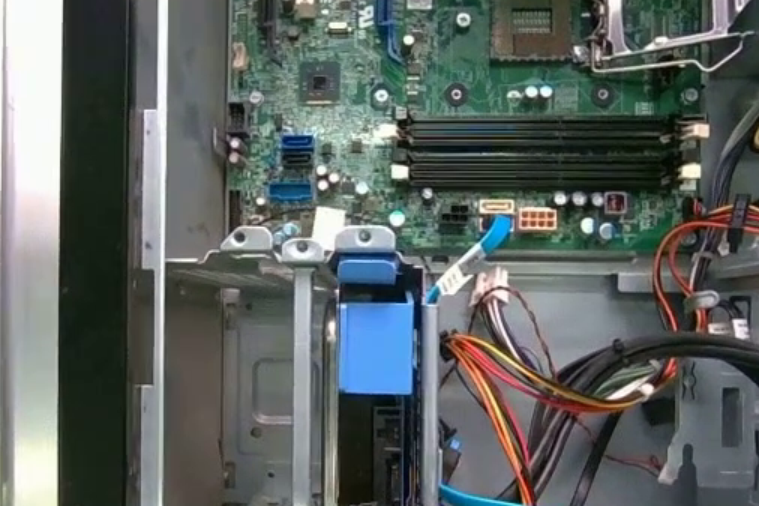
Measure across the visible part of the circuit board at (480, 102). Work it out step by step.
Actual size ≈ 24.1 cm
Edge pixels: (233, 102), (699, 102)
Size in pixels = 699 − 233 = 466 px
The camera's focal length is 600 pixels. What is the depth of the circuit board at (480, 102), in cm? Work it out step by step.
Depth = focal length × actual size / size in pixels = 600 × 24.1 / 466 = 31.0 cm
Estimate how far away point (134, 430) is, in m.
0.16
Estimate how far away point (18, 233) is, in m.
0.34
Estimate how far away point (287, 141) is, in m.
0.31
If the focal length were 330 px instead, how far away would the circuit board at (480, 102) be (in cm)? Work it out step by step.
Depth = focal length × actual size / size in pixels = 330 × 24.1 / 466 = 17.1 cm
